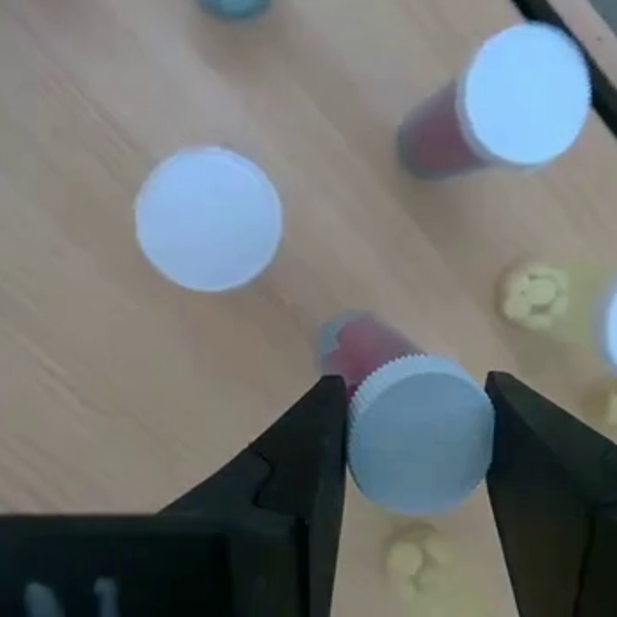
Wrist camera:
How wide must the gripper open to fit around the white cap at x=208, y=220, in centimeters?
It measures about 2.6 cm.
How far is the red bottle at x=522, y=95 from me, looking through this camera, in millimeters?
About 110 mm.
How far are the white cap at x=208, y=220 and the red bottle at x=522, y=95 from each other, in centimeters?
Around 6.4 cm, point to point.
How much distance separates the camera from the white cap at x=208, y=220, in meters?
That's 0.103 m.
